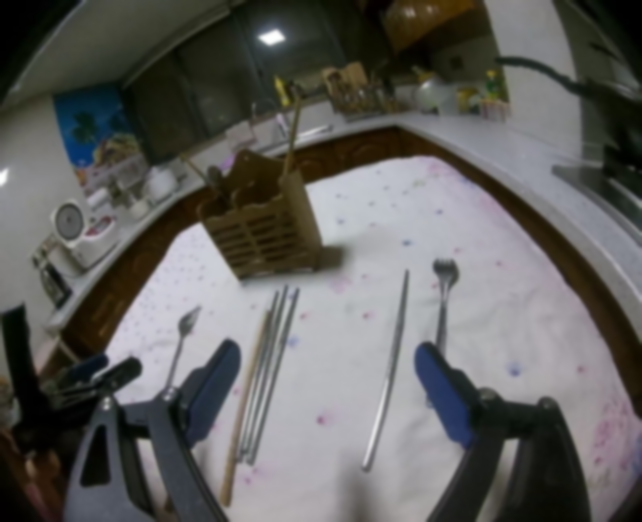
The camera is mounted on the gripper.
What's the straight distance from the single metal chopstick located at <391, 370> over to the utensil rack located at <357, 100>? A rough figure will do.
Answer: about 1631 mm
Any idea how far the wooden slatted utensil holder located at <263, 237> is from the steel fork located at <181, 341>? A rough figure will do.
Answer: about 197 mm
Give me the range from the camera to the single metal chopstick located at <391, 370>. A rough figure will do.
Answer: about 201 mm
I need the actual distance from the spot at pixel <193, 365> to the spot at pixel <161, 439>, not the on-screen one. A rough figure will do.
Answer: about 263 mm
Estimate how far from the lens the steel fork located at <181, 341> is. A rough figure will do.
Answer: about 311 mm
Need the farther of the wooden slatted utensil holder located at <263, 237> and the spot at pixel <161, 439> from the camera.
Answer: the wooden slatted utensil holder located at <263, 237>
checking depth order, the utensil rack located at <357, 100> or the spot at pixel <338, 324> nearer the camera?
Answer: the spot at pixel <338, 324>
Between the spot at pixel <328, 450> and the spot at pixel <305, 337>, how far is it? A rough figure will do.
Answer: about 126 mm
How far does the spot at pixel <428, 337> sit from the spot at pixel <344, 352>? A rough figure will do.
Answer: about 82 mm
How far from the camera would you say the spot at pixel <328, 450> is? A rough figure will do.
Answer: about 161 mm
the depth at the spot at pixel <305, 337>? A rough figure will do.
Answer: about 260 mm
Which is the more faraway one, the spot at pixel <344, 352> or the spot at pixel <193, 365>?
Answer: the spot at pixel <193, 365>
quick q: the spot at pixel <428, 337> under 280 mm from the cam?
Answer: yes
